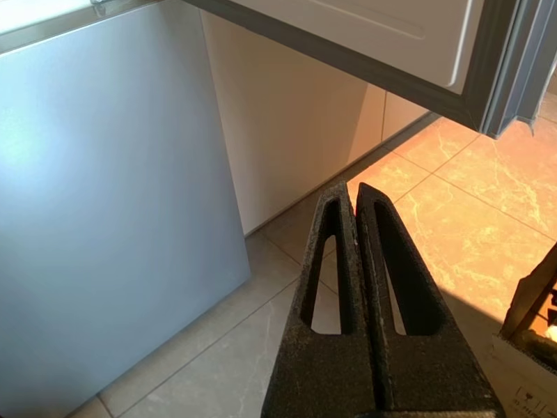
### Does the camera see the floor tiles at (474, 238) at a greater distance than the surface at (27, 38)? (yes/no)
yes

